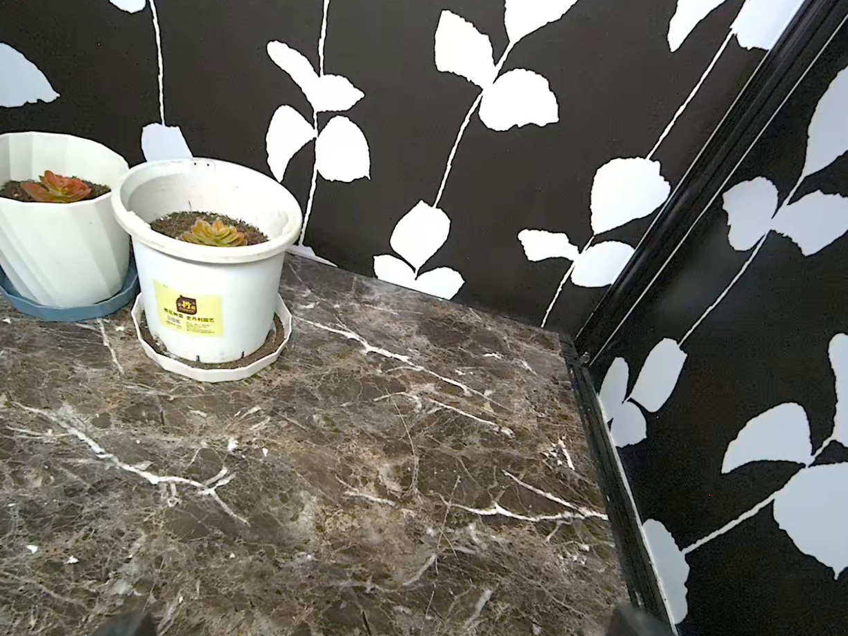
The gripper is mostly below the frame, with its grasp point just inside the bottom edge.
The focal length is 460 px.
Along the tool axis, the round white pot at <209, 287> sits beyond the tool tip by 13.3 inches.
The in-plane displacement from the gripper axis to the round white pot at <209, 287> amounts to 6.0 inches left and 1.6 inches down.
